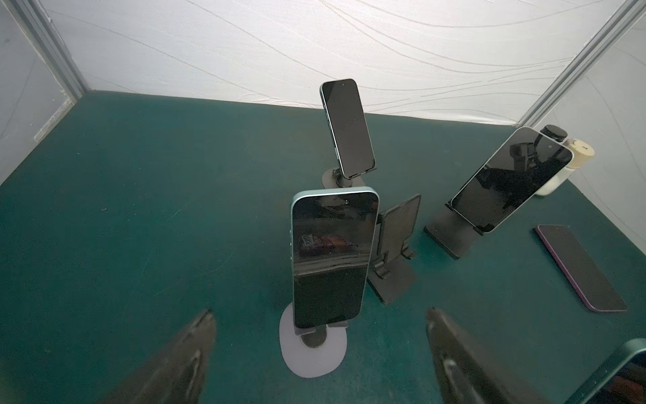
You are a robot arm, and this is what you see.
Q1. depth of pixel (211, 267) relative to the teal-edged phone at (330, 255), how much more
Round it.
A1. about 0.12 metres

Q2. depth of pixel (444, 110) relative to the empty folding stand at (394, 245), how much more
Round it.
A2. about 0.36 metres

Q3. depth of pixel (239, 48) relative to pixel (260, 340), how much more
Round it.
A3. about 0.22 metres

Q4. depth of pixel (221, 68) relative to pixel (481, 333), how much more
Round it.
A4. about 0.20 metres

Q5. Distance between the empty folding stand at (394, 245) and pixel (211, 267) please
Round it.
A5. about 0.25 metres

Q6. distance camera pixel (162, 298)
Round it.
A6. about 0.28 metres

